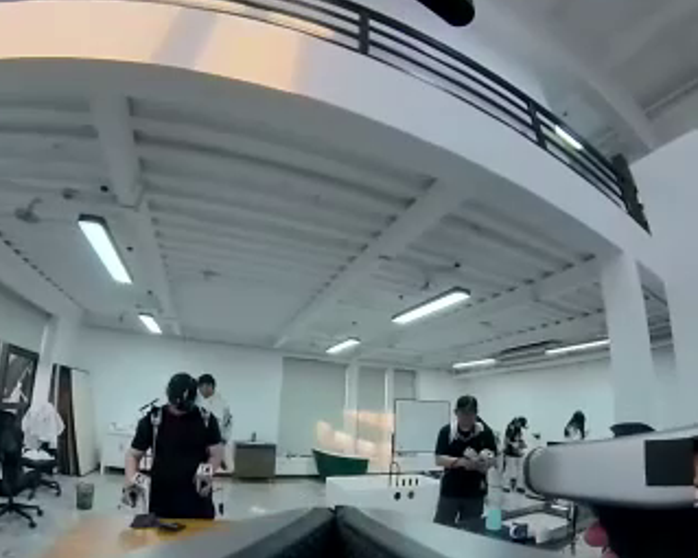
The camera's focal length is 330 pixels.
3D distance between the hall at pixel (178, 438) and the surface at (335, 167) = 2.02 m
